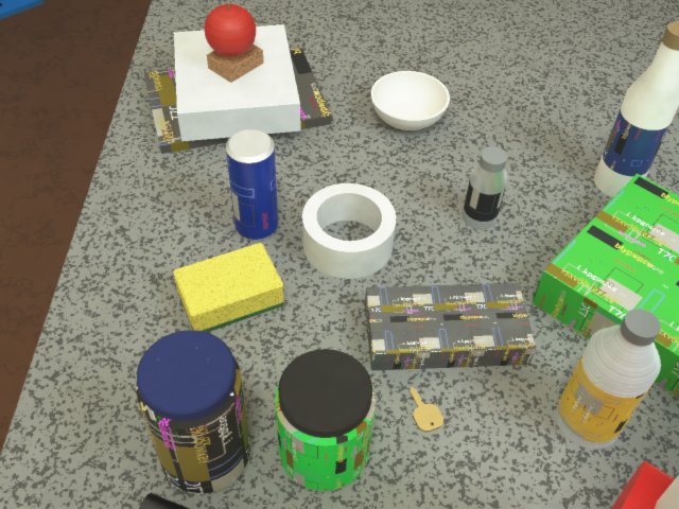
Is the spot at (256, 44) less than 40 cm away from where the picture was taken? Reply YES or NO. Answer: NO
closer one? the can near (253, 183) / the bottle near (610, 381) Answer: The bottle
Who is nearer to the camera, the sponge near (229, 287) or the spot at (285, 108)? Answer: The sponge near (229, 287)
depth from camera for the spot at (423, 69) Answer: 115.4 cm
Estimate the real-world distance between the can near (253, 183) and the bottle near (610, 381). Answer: 42.1 cm
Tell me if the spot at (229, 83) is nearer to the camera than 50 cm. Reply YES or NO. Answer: NO
